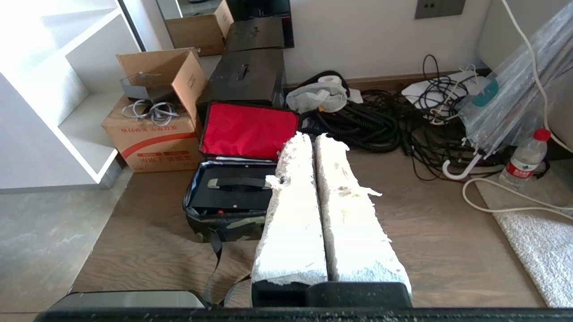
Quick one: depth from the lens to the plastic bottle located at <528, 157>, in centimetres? Approximately 78.6 centimetres
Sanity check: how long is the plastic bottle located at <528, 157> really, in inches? Approximately 7.8 inches
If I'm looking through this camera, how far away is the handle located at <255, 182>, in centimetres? Approximately 79.9 centimetres
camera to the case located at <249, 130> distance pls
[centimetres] Approximately 88.9 centimetres
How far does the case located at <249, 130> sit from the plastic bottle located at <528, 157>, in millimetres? Approximately 791 millimetres
